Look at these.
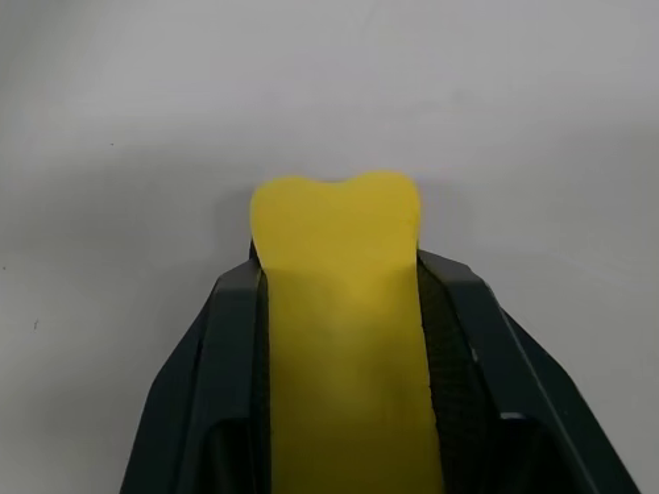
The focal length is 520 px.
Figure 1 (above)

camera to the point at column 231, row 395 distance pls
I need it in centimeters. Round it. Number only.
6

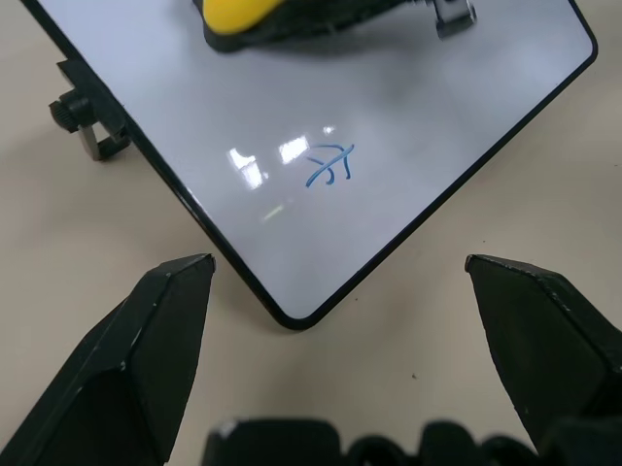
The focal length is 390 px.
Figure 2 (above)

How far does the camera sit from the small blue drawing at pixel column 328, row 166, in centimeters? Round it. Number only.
17

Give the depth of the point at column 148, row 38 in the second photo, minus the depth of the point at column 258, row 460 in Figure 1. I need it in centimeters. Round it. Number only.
9

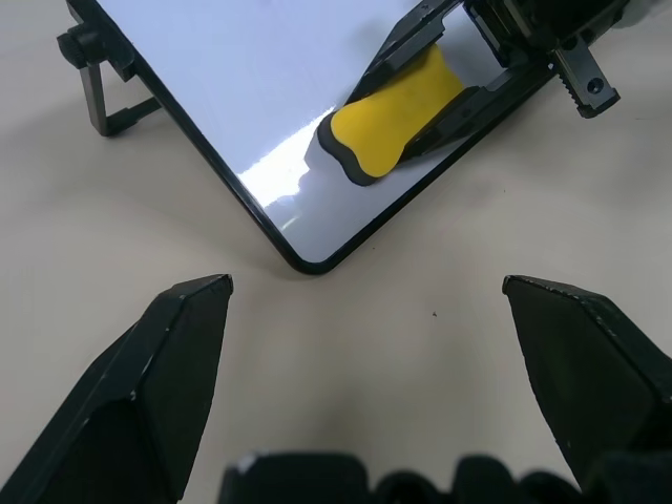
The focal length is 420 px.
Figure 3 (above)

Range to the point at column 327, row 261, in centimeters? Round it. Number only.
17

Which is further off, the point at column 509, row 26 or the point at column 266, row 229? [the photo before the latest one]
point at column 509, row 26

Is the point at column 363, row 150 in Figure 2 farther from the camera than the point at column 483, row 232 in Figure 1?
yep

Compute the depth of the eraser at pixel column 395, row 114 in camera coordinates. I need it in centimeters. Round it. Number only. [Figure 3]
17

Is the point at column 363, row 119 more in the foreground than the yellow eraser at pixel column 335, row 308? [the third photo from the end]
nope

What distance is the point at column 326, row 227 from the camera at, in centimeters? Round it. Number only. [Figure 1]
10

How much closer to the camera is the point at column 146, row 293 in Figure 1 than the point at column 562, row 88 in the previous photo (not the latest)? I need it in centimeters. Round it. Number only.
13

